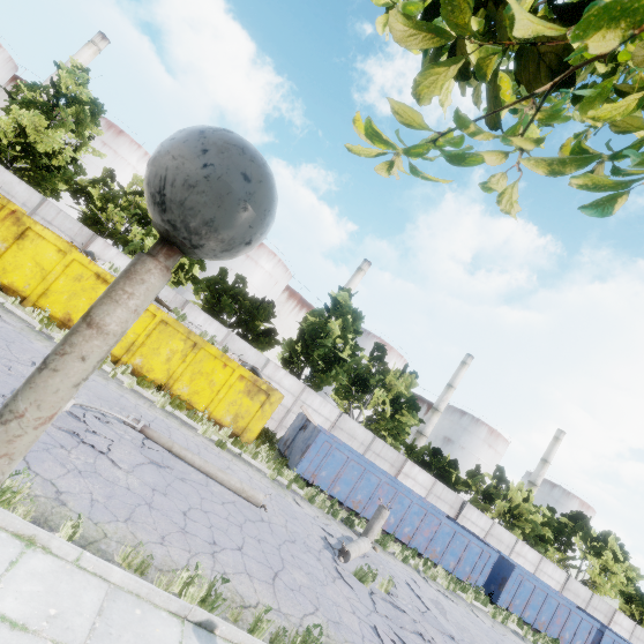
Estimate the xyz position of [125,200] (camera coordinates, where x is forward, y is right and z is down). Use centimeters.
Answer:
(2564, -1332, -823)

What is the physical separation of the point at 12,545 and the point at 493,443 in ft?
225

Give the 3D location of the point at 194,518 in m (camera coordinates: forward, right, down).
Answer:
(7.06, -2.43, 3.78)

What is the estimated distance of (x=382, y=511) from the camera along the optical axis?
13812 mm

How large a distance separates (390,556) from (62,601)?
1327 cm

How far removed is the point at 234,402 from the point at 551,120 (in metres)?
15.1

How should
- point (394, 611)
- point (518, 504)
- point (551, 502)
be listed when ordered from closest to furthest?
1. point (394, 611)
2. point (518, 504)
3. point (551, 502)

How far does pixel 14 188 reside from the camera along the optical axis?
19523mm

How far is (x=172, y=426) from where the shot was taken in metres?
11.6

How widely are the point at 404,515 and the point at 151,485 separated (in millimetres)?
13562

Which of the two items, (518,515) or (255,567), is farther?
(518,515)

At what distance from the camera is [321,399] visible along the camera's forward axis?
77.0 ft

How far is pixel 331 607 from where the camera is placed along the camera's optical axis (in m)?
7.26

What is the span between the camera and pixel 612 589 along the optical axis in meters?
34.4

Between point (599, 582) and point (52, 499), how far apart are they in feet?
149

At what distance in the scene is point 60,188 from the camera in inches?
1018

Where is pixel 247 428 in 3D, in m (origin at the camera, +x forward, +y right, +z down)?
(15.04, -3.01, 4.37)

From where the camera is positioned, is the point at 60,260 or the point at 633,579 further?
the point at 633,579

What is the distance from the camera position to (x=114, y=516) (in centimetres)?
557

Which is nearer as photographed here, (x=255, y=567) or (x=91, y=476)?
(x=91, y=476)

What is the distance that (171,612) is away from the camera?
178 inches

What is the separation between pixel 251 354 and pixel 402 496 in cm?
1150

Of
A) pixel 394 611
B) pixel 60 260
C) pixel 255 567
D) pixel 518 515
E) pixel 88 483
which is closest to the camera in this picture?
pixel 88 483
